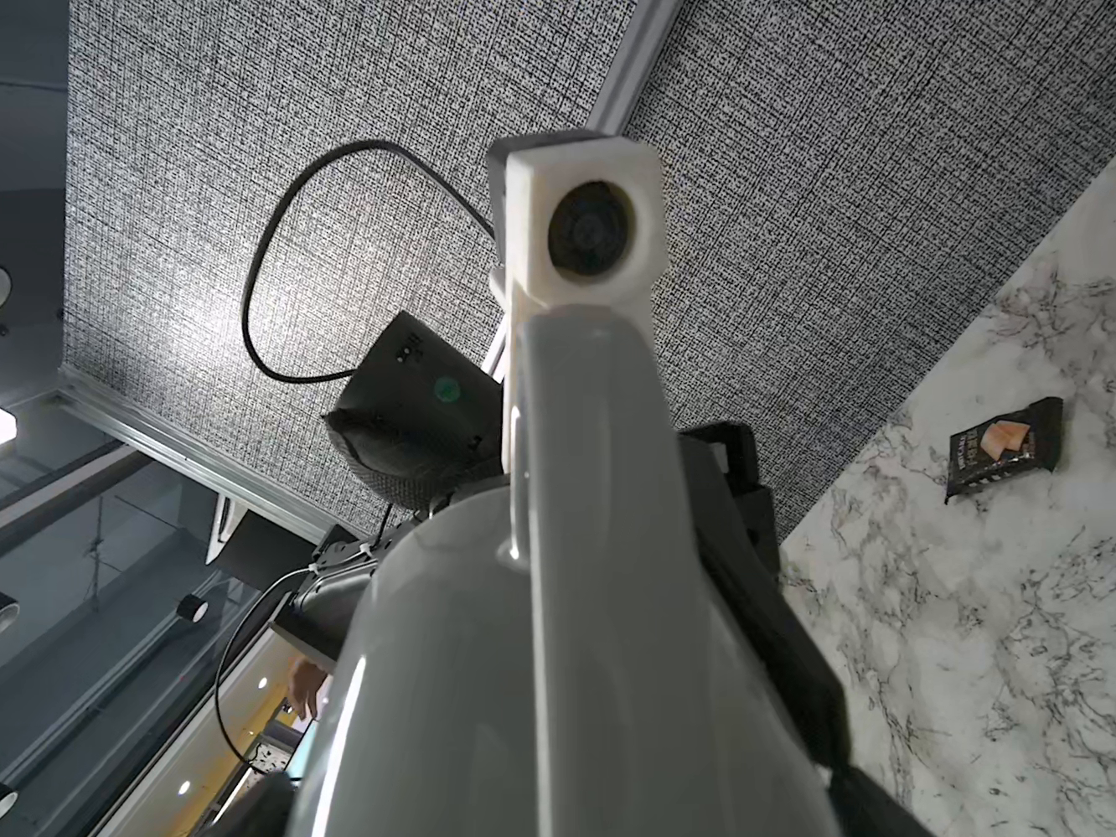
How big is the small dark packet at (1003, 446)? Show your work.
Real size ≈ 8.5 cm
Edge pixels: (948, 463), (1061, 429)
Size in pixels = sqrt((1061 - 948)^2 + (463 - 429)^2) = 118 px
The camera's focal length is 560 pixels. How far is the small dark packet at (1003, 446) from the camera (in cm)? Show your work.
Depth = focal length * real size / size in pixels = 560 * 8.5 / 118 = 40.3 cm
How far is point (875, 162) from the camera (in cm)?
54.2
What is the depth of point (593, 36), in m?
0.538
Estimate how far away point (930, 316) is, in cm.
58.9
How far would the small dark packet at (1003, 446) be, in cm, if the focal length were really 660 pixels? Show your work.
Depth = focal length * real size / size in pixels = 660 * 8.5 / 118 = 47.5 cm
